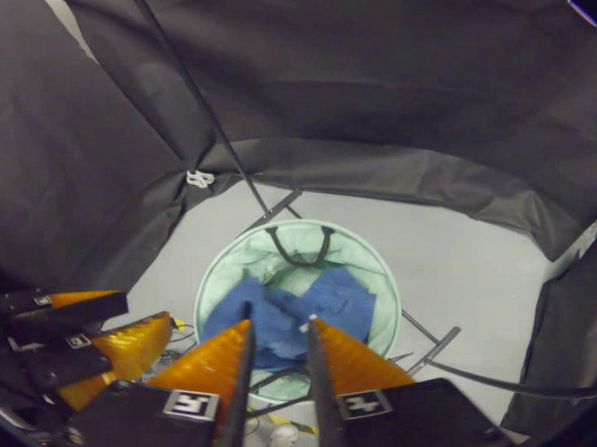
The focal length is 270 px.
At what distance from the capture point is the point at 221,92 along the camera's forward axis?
2.151 feet

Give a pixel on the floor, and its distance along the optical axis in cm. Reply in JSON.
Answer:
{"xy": [478, 280], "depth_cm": 59.2}

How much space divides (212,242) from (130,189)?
44.2cm

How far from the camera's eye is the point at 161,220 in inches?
40.49

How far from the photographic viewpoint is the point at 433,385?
7.0 centimetres

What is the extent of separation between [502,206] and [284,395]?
0.788m

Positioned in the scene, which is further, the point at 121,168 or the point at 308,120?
the point at 121,168

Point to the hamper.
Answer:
[361, 263]

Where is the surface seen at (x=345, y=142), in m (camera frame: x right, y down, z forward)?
(0.143, -0.273, 0.750)

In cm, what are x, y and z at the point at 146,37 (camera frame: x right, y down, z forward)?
(-44.1, -63.6, 50.6)

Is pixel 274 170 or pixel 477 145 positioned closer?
pixel 477 145

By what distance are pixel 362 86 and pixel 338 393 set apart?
0.646 m

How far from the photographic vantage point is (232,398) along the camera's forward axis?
0.243 feet

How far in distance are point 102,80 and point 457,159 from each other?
3.937 feet

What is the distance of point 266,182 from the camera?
883mm

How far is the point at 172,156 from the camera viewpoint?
1004mm

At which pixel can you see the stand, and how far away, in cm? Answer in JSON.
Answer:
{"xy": [278, 207], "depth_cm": 87.2}

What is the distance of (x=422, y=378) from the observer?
0.511 m

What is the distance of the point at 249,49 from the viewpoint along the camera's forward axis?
1.597 feet
